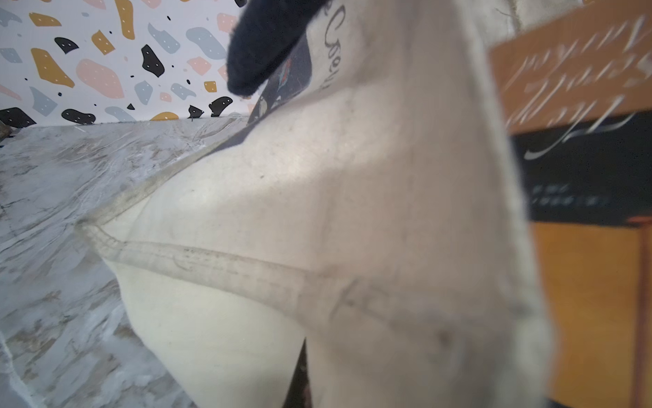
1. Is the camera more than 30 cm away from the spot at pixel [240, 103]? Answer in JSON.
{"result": true}
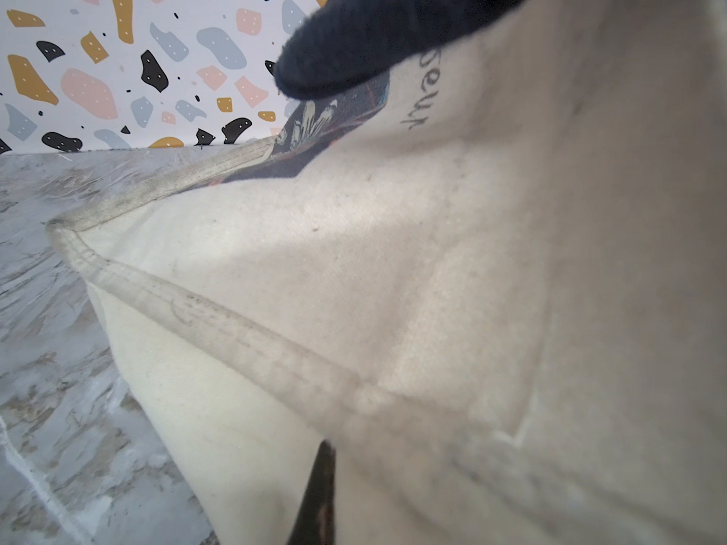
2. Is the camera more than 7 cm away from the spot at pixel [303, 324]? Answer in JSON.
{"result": true}
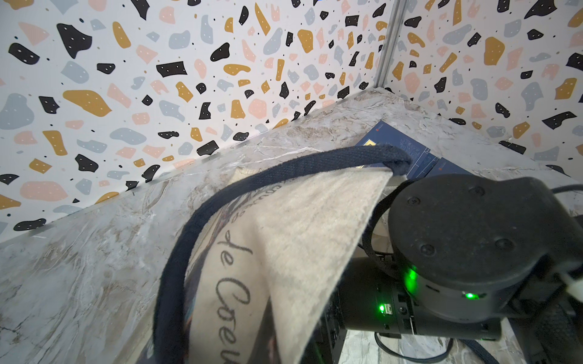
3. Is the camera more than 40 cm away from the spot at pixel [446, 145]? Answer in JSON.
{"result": true}
